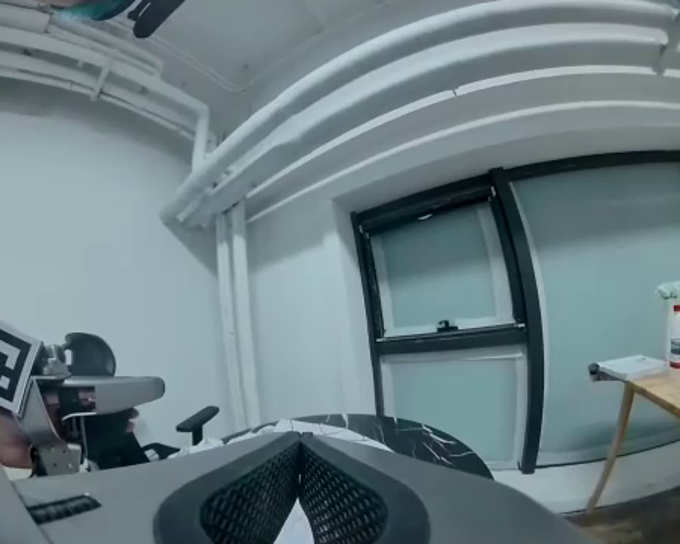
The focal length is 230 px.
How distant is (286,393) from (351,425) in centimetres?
78.1

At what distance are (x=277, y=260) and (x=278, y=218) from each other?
293mm

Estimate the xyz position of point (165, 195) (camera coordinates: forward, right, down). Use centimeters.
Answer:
(142.0, -127.6, -63.6)

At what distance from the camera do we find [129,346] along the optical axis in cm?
93.7

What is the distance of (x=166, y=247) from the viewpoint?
1349 mm

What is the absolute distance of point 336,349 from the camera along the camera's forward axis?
1.19 metres

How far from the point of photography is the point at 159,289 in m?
1.22

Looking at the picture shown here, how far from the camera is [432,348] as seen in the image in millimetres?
1222

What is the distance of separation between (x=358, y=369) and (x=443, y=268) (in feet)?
2.48

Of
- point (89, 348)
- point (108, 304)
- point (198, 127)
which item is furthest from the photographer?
point (198, 127)

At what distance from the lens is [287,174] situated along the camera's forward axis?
136.3 cm

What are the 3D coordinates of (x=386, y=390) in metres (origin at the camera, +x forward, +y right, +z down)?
(1.330, 0.315, 0.741)

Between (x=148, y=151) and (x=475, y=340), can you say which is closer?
(x=475, y=340)

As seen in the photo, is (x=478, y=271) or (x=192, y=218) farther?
(x=192, y=218)

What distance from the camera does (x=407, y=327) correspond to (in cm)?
136.4

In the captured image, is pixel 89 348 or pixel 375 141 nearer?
pixel 89 348

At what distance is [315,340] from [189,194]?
1180 mm

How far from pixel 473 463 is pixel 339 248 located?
3.533ft

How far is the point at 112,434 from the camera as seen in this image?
12.5cm

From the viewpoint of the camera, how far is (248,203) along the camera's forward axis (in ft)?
5.07

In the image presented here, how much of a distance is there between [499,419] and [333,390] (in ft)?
3.22

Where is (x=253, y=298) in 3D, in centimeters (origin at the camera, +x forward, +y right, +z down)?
(152.9, -61.3, 17.7)

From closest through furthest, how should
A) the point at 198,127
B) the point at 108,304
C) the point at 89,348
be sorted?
the point at 89,348 → the point at 108,304 → the point at 198,127
